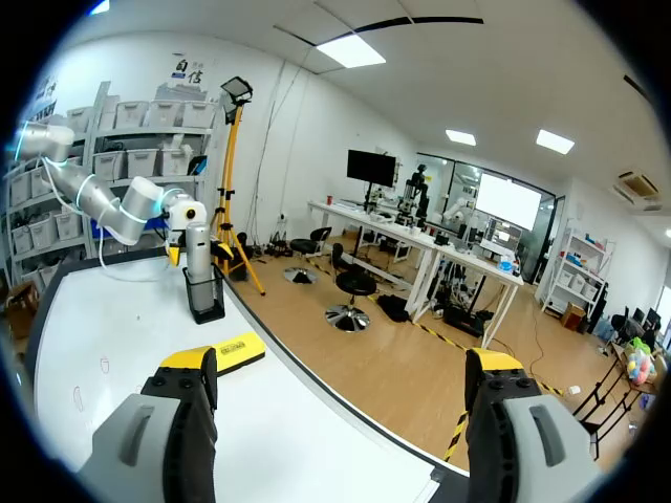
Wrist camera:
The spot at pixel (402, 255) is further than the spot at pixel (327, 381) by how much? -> 2.44 meters
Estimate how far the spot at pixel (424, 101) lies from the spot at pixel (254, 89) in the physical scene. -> 2.51 meters
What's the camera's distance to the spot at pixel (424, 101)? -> 2.69 meters
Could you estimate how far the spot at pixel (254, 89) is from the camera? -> 1.92 meters
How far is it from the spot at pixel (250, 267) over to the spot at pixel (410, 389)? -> 1.58 meters
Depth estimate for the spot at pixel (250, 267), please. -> 1.81 meters
